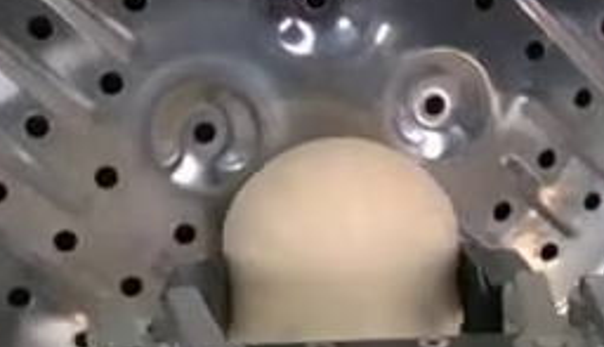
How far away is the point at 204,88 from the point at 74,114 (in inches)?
1.49

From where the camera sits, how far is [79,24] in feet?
0.70

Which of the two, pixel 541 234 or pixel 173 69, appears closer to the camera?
pixel 173 69

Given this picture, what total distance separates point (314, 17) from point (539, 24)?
0.07 metres

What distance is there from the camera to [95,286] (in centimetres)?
24.1

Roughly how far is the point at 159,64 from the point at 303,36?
0.142ft

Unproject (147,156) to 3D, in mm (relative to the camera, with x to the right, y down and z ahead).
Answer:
(-46, -5, 232)

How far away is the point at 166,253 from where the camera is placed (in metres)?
0.24

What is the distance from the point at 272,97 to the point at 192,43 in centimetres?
2.9

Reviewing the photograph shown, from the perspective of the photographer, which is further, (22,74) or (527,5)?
(527,5)

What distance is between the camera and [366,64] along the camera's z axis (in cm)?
23.9

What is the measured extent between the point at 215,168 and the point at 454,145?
7.7 centimetres

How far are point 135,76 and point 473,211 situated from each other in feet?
0.39

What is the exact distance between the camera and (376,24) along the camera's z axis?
23.5 cm

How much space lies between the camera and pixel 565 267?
275 mm

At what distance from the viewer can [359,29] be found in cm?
23.5

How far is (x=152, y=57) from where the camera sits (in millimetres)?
223

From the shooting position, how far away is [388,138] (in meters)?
0.25

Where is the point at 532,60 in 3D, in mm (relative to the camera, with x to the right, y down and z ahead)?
(75, -37, 250)

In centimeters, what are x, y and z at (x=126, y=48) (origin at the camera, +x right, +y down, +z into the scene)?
(-5.0, -3.6, 22.0)
